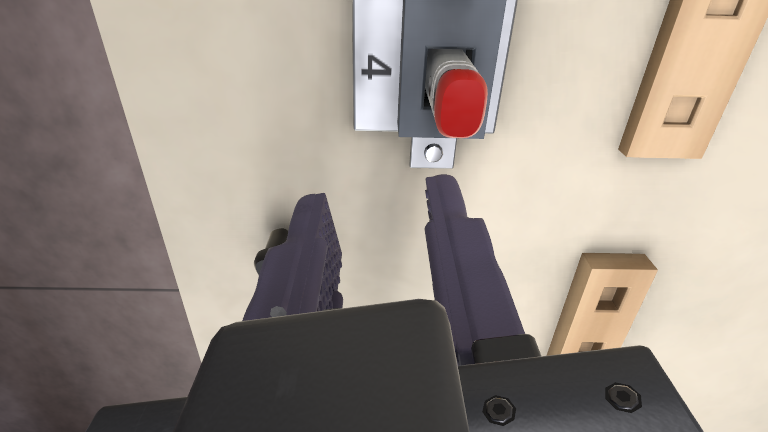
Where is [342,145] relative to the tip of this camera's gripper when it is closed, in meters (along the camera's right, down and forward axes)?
(-0.021, -0.038, 0.073)

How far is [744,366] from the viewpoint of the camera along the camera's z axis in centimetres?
33.4

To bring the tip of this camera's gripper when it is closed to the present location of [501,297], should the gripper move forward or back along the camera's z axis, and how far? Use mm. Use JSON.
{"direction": "back", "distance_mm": 63}

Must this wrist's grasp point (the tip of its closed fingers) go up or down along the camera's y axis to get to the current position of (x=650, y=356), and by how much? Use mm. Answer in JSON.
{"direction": "down", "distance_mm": 21}

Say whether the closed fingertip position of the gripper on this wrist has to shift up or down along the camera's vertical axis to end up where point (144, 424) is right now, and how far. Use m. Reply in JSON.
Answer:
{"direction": "down", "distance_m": 0.034}

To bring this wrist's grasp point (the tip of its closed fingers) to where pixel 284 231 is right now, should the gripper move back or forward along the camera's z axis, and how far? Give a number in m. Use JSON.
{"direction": "forward", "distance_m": 0.098}

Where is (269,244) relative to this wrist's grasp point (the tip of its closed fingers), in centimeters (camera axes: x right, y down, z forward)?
(-6.4, 1.6, 8.8)

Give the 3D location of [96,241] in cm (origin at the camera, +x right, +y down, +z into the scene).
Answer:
(-81.2, 7.2, 122.4)

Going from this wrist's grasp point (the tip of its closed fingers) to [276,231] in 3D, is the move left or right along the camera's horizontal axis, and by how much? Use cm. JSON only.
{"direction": "left", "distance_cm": 6.3}

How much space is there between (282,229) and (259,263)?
3.1cm

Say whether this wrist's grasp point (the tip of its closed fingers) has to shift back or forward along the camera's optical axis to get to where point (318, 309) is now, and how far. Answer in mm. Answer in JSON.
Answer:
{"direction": "back", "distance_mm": 40}

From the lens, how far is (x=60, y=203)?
1155 mm

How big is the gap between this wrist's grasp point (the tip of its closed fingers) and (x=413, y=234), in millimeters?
108

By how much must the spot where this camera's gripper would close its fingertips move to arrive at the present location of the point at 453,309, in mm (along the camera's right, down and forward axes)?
(16, 20, -62)

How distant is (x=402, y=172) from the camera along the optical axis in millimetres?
241

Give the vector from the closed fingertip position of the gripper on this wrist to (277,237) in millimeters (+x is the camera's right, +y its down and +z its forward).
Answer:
(-61, 12, 92)

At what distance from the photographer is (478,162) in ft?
0.78

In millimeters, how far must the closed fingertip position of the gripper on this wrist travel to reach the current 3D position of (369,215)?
98
